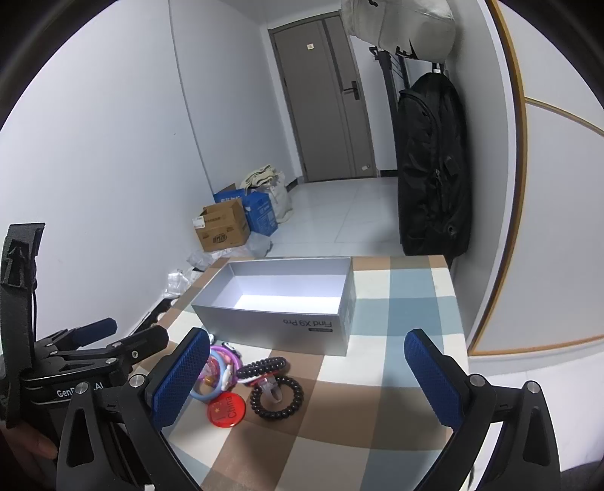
> Is it the case that the surface at column 374, row 133 lies farther from the camera than the surface at column 474, row 96? Yes or no?
yes
> Which is farther out, the surface at column 291, row 85 or the surface at column 445, row 97?
I'd go with the surface at column 291, row 85.
> what depth is the surface at column 497, row 306 at
Its depth is about 34.7 cm.
> Looking at this photo, what's the depth of the surface at column 351, row 370?
21.2 cm or so.
> From this vantage point, how far off is the surface at column 504, row 240?
Around 27.7 cm.
> Distance of the surface at column 497, row 306 relative to the surface at column 351, row 370?
Roughly 36.2 cm.
